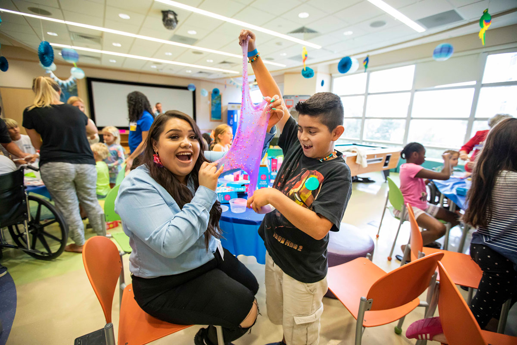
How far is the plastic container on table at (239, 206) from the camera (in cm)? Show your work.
Endpoints: (229, 202), (246, 202)
Actual span: about 12.6 cm
Apparent span = 246 - 229 = 17 px
Focal length: about 220 px
Distance = focal length * actual span / apparent span = 220 * 12.6 / 17 = 163.1 cm
